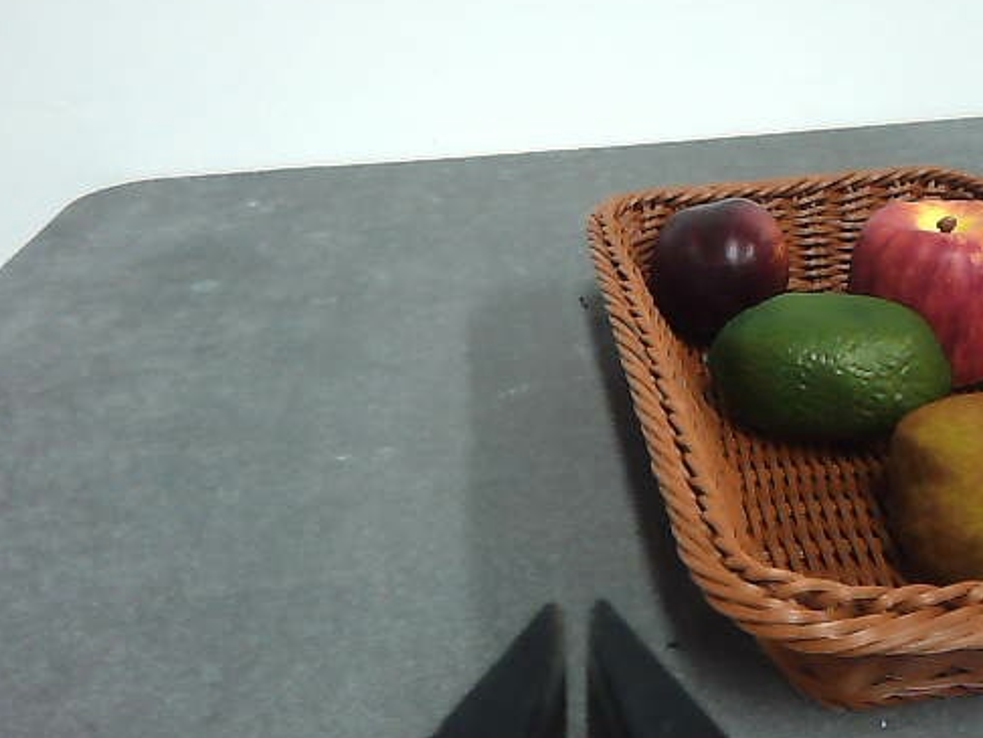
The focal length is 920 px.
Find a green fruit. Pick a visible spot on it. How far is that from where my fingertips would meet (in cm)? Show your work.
Where the fingertips would meet: at (585, 630), depth ~ 12.3 cm
Green fruit: at (808, 366), depth ~ 31.8 cm
Ahead = object depth - fingertip depth = 31.8 - 12.3 = 19.5 cm
Right of the fingertips ~ 7.9 cm
Down from the fingertips ~ -4.4 cm
Distance = sqrt(ahead**2 + right**2 + down**2) = sqrt(19.5**2 + 7.9**2 + (-4.4)**2) = 21.5 cm
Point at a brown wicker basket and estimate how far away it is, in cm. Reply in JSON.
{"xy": [779, 530], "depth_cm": 30.5}
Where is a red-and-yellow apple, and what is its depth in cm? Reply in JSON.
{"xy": [951, 257], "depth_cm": 34.0}
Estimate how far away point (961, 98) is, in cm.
73.3
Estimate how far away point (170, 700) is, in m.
0.268
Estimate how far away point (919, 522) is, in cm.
26.8
